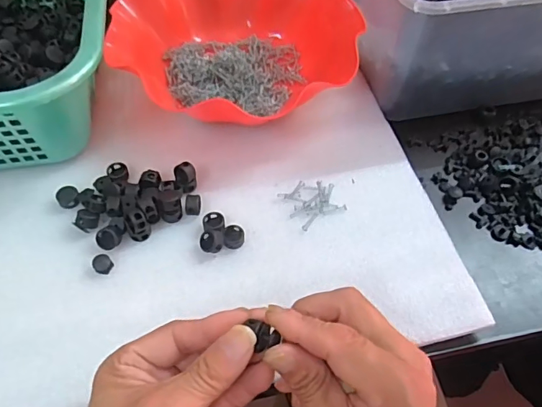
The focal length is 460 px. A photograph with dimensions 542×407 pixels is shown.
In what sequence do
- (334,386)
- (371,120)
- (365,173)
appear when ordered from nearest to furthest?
(334,386) → (365,173) → (371,120)

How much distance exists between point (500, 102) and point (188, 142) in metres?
0.308

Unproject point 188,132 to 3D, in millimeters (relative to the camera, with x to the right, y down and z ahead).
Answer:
(-76, -66, 422)

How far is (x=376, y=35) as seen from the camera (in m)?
0.415

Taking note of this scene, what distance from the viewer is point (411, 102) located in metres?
0.432

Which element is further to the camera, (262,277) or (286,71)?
(286,71)

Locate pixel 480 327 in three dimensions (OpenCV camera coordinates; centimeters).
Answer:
(14.7, 8.6, 32.5)

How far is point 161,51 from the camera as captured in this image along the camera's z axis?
1.519ft

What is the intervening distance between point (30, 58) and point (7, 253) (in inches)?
7.08

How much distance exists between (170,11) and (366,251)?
0.314 metres

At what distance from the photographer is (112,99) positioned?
0.445 m

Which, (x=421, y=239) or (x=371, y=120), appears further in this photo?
(x=371, y=120)

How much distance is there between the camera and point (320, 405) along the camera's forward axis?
0.786 ft

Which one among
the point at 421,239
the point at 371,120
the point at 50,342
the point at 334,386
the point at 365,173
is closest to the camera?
the point at 334,386

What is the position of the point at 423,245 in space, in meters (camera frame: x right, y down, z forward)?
(0.119, 0.033, 0.361)

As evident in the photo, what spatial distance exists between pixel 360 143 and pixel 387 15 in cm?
11.3

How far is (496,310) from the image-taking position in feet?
1.145

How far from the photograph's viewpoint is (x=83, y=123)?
15.59 inches

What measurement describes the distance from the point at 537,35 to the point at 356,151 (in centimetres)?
17.8

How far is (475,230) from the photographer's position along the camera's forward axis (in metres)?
0.389

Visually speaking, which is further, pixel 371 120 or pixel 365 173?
pixel 371 120

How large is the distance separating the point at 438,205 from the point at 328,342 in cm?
21.8

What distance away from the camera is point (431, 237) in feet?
1.199
